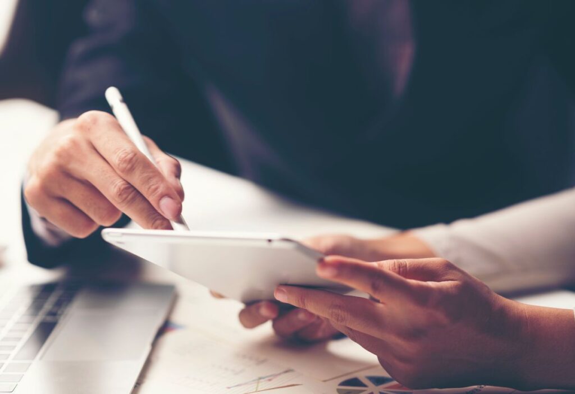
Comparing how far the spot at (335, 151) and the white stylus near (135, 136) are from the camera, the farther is the spot at (335, 151).
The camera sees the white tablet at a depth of 49.4cm.
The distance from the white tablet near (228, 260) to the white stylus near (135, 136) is 17.9cm.
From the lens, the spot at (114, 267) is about 78.1cm away.
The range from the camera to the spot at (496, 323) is 52.5cm.
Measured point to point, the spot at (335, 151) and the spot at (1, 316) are 43.9cm apart.
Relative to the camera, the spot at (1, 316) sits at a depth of 64.3cm.
